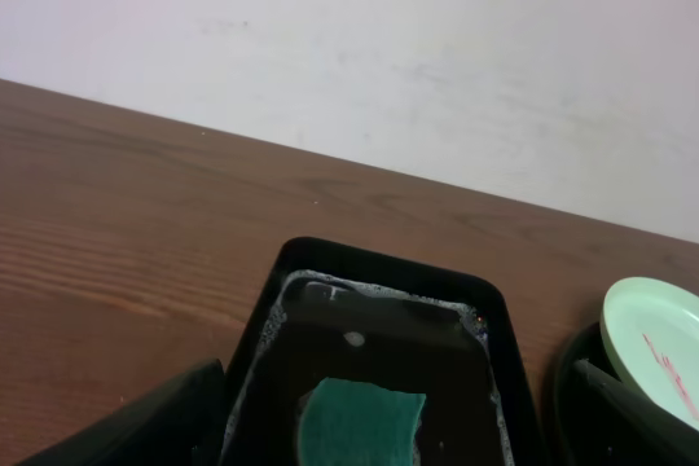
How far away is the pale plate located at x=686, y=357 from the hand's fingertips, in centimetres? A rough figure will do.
About 40 cm straight-line.

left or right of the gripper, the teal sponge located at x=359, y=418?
The teal sponge located at x=359, y=418? left.

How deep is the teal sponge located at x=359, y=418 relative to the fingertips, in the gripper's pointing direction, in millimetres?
Something like 110 mm.

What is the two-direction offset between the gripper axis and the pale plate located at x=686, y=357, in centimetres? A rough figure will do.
To center the pale plate located at x=686, y=357 on the tool axis, the gripper moves 27 cm to the right and 20 cm down.

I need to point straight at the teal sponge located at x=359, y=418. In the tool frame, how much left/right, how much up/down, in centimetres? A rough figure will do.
The gripper should go 2 cm to the left and 14 cm down.

